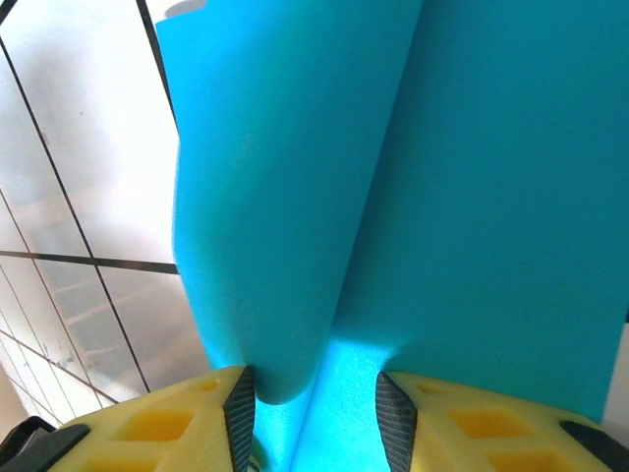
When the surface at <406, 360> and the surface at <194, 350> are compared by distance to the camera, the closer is the surface at <406, 360>.
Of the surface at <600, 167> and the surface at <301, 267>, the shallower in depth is the surface at <600, 167>.
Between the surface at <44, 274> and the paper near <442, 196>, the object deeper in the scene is the surface at <44, 274>.
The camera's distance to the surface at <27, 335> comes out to 0.352 meters.
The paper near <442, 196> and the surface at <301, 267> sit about 0.030 meters from each other.
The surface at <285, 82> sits 0.060 meters from the camera.
